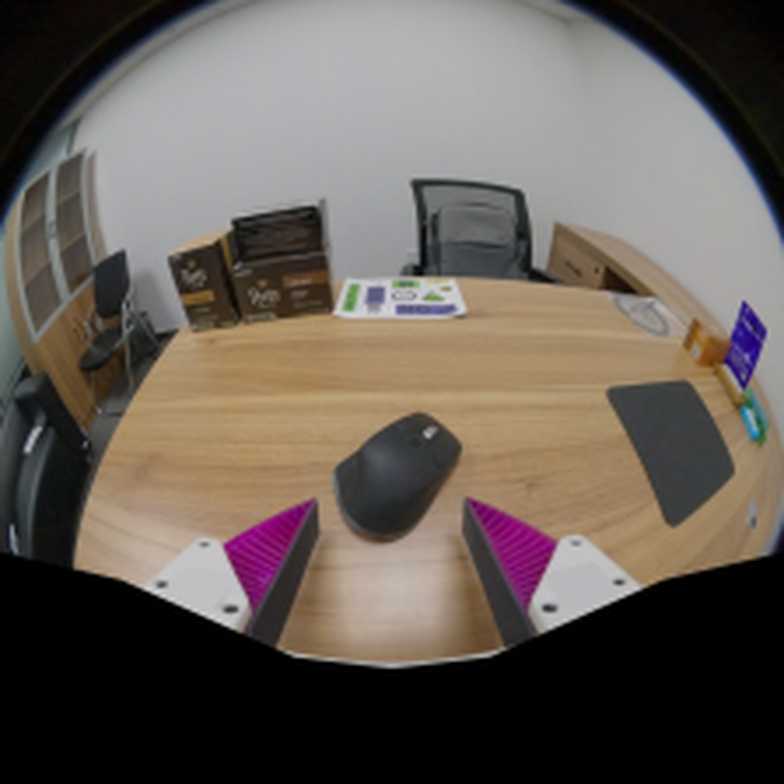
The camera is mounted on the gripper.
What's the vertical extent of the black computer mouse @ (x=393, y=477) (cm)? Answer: Approx. 4.9 cm
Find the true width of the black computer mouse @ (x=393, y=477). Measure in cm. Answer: Approx. 6.5 cm
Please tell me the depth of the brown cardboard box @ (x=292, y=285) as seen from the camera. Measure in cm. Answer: Approx. 41.1 cm
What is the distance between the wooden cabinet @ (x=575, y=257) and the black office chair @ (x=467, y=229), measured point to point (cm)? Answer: Approx. 56.6 cm
